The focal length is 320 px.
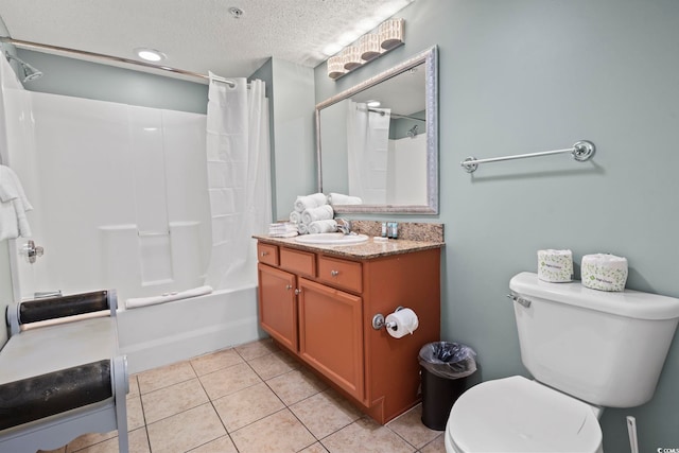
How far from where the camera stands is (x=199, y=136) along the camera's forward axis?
2824mm

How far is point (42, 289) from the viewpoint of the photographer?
224 centimetres

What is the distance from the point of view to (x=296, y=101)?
2594 mm

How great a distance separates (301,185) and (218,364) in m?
1.47

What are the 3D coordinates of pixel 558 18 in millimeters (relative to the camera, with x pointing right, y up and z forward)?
(838, 795, 1227)

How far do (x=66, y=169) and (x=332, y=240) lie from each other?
2.09 m

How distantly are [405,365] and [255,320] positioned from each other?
1.31m

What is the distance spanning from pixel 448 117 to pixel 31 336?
2231 mm

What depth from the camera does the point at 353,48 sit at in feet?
6.93

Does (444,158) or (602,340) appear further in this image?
(444,158)

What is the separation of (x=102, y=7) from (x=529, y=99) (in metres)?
2.30

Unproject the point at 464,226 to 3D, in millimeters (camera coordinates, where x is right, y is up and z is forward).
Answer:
(622, 0, 1601)

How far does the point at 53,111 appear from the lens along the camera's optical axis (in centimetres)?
228

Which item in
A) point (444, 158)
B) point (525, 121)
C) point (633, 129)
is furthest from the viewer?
point (444, 158)

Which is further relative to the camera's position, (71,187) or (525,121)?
(71,187)

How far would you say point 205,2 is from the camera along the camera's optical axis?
1.78 metres

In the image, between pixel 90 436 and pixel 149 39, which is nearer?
pixel 90 436

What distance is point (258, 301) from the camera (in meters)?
2.44

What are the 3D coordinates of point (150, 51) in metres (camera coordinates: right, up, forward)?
(-1.38, 1.27, 2.33)

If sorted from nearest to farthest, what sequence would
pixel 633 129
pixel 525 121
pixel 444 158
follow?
1. pixel 633 129
2. pixel 525 121
3. pixel 444 158

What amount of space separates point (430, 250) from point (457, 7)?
1.20 meters

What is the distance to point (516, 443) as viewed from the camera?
830 mm

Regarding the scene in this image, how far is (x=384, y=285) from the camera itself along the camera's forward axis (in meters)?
1.45
